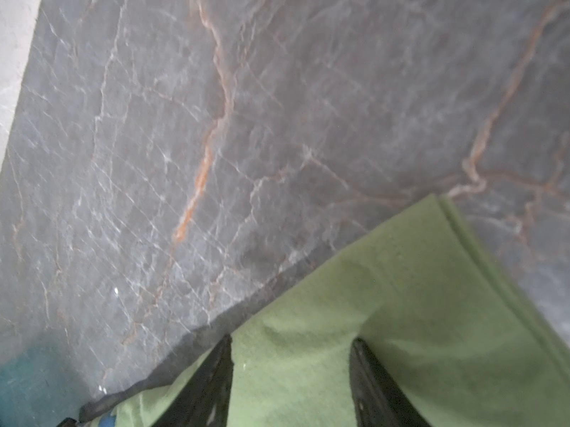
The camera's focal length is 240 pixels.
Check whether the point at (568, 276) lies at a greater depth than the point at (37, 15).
No
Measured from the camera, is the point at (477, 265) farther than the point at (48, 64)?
No
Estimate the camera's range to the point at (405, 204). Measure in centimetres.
8cm
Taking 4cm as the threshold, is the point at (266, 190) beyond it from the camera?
Yes
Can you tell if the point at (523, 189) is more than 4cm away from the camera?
Yes
